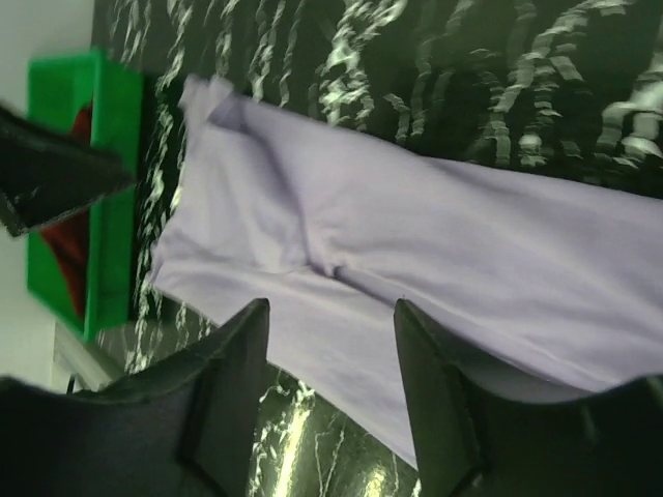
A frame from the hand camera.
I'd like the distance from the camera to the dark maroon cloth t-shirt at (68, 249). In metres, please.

The dark maroon cloth t-shirt at (68, 249) sits about 0.48 m away.

